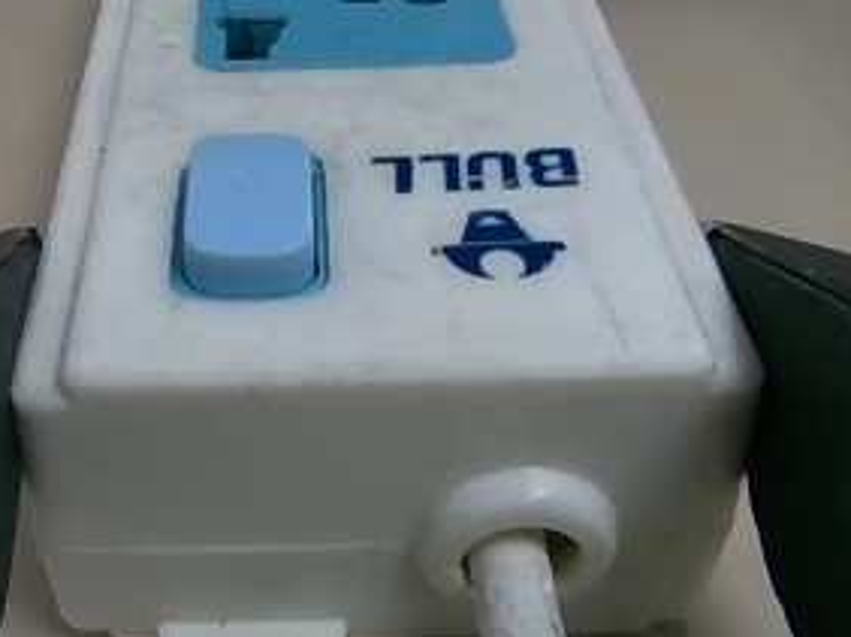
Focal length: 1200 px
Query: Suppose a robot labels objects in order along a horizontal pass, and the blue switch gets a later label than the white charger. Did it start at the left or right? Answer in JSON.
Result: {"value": "right"}
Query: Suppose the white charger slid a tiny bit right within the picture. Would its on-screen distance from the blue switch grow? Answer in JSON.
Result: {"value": "yes"}
